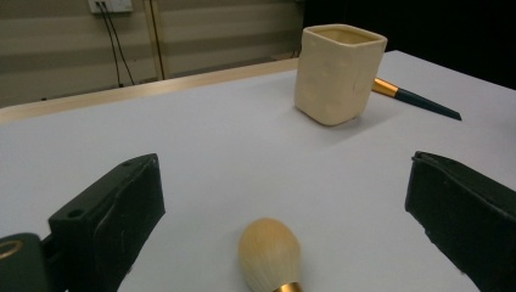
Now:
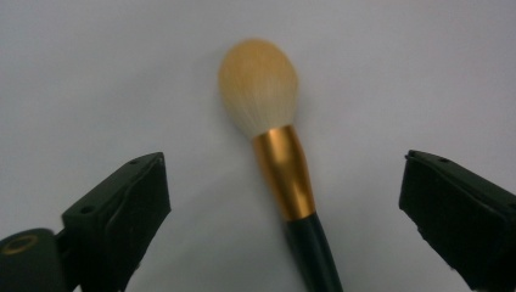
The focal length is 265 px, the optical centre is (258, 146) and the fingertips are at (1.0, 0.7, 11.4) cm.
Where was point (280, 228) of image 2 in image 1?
out of view
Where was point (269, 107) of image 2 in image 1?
[279, 265]
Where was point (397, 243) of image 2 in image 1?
out of view
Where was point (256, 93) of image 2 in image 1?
[268, 253]
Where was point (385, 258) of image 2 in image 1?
out of view
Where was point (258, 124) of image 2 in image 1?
[271, 282]
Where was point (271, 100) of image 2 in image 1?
[280, 258]
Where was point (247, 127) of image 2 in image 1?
[262, 286]
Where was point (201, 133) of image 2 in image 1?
out of view
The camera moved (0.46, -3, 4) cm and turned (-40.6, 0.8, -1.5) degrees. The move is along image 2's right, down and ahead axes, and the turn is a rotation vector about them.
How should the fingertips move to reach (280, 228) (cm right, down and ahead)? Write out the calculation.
Match in image 1: out of view, so can't triangulate
Depth ≈ 15.3 cm
Right of the camera = (x − centre x) × depth ÷ focal length = (280 − 258) × 15.3 ÷ 265 = 1.3 cm
Down from the camera = (y − centre y) × depth ÷ focal length = (228 − 146) × 15.3 ÷ 265 = 4.7 cm
Offset = (right, down, depth) − fingertips = (1.3, 4.7, 15.3) − (1.0, 0.7, 11.4) = (0.3, 4.0, 3.9) cm
Between the fingers? no
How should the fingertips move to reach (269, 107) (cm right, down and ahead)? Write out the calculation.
Match in image 1: (279, 265)
Lens distortion: small
Corrected for the turn = (279, 265) rotated by (40.6, -0.8, 1.5) degrees = (274, 68)
Parallax in y = 68 − 107 = -39 px
Pixels from centre = 68 − 146 = -78 px
Depth = (focal length × move down − pixels from centre × move ahead) ÷ parallax = (265 × (-3) − (-78) × 4) ÷ (-39) = (-795 − (-312)) ÷ (-39) = -483 ÷ (-39) = 12.4 cm
Right of the camera = (x − centre x) × depth ÷ focal length = (269 − 258) × 12.4 ÷ 265 = 0.5 cm
Down from the camera = (y − centre y) × depth ÷ focal length = (107 − 146) × 12.4 ÷ 265 = -1.8 cm
Offset = (right, down, depth) − fingertips = (0.5, -1.8, 12.4) − (1.0, 0.7, 11.4) = (-0.5, -2.5, 1.0) cm
Between the fingers? no
